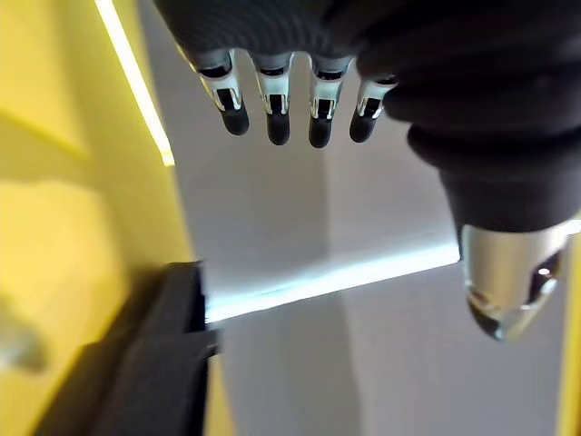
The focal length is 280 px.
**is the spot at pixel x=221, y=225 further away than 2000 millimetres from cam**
no

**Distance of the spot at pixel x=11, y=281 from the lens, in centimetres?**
Close to 9.0 centimetres.

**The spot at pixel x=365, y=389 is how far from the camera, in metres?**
0.746 metres.

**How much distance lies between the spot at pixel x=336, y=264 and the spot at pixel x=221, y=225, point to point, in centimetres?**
Somewhere around 30.0 centimetres.

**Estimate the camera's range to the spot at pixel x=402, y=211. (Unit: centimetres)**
About 71.8 centimetres.

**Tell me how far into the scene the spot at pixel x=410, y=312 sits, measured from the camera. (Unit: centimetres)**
Maybe 74.3 centimetres.

